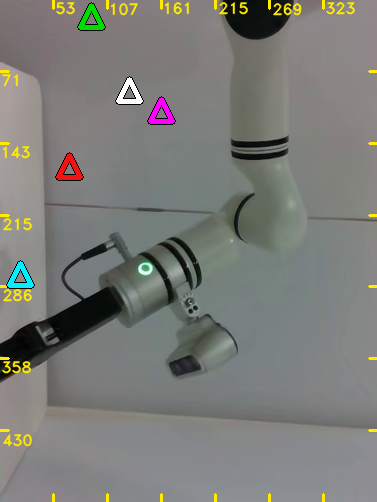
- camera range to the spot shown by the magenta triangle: 0.754 m
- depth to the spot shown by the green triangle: 0.742 m
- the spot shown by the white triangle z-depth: 0.755 m
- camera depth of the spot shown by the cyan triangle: 0.715 m
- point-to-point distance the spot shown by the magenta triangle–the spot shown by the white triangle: 0.059 m
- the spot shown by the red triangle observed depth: 0.797 m
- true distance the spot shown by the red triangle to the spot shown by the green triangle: 0.232 m
